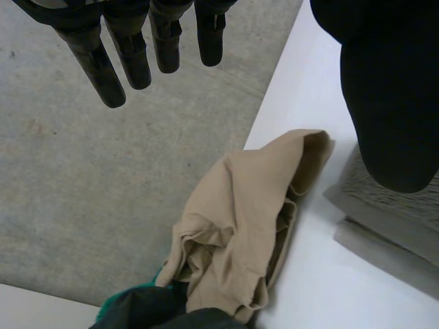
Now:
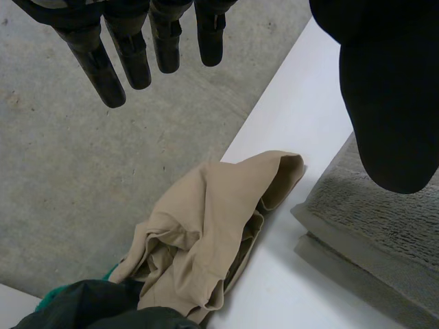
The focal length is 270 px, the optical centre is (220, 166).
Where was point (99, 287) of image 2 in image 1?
[146, 294]
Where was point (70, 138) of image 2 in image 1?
[94, 153]
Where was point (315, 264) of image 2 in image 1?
[360, 251]
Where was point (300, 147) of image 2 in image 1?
[322, 121]
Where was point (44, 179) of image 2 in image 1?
[79, 197]
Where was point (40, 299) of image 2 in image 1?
[99, 308]
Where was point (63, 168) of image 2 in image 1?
[94, 183]
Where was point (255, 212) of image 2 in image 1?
[286, 200]
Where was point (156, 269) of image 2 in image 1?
[198, 268]
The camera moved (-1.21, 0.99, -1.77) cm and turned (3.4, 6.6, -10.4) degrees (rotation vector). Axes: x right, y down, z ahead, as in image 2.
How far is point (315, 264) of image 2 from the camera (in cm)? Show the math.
Match in image 1: (360, 251)
Lens distortion: small
Without the rotation = (360, 251) rotated by (-3.4, -6.6, 10.4) degrees = (307, 285)
Shift in y = 285 − 264 = 21 px
Pixels from centre = 285 − 166 = 119 px
Depth = (focal length × move down − pixels from centre × move ahead) ÷ shift = (270 × 0.99 − 119 × (-1.77)) ÷ 21 = (267.3 − (-210.63)) ÷ 21 = 477.93 ÷ 21 = 22.8 cm
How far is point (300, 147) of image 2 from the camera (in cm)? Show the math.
Match in image 1: (322, 121)
Lens distortion: small
Without the rotation = (322, 121) rotated by (-3.4, -6.6, 10.4) degrees = (292, 154)
Shift in x = 292 − 300 = -8 px, too small to triangulate
Depth ≈ 35.2 cm
